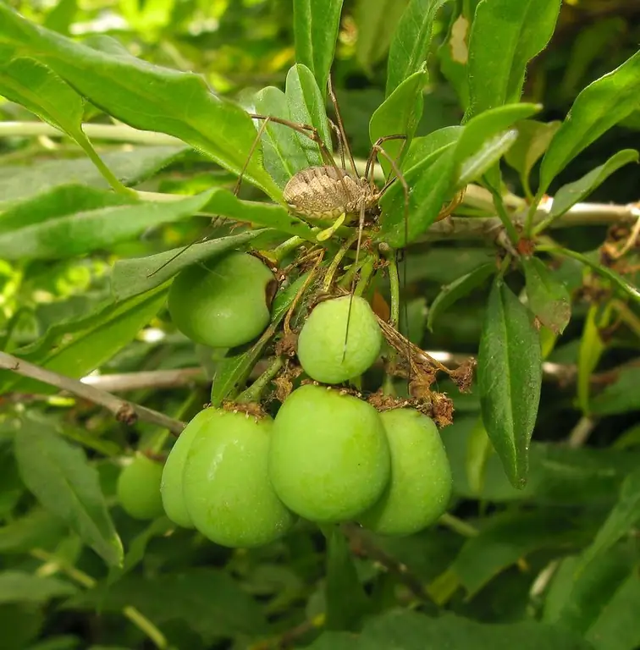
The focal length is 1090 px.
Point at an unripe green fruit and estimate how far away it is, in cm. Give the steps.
Pixel: (328, 454)
Edges: (315, 386), (340, 520)
Span in pixels = √((340 - 315)² + (520 - 386)²) = 136 px
True span ≈ 1.1 cm
Distance from the camera = focal length · true span / span in pixels = 1090 · 1.1 / 136 = 8.8 cm
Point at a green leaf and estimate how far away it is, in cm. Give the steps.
Pixel: (510, 380)
Edges: (503, 280), (515, 487)
Span in pixels = √((515 - 503)² + (487 - 280)²) = 207 px
True span ≈ 2.2 cm
Distance from the camera = focal length · true span / span in pixels = 1090 · 2.2 / 207 = 11.6 cm
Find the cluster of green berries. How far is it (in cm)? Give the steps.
Pixel: (304, 433)
Edges: (169, 294), (400, 532)
Span in pixels = √((400 - 169)² + (532 - 294)²) = 332 px
True span ≈ 2.9 cm
Distance from the camera = focal length · true span / span in pixels = 1090 · 2.9 / 332 = 9.5 cm
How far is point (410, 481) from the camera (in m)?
0.096
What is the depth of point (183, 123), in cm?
9.6
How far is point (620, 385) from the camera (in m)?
0.164
